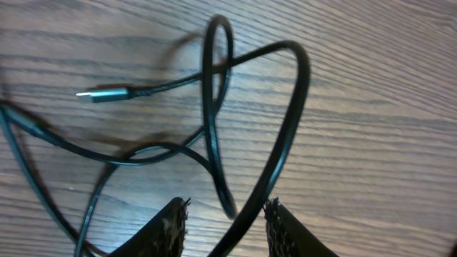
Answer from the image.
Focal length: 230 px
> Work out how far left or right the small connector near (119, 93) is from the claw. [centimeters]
About 7 cm left, I think.
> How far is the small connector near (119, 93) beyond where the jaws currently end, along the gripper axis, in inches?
Close to 3 in.
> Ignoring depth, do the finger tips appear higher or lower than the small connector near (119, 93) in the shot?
In the shot, the finger tips appear lower than the small connector near (119, 93).
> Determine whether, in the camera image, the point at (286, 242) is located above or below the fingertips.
The point at (286, 242) appears below the fingertips in the camera image.
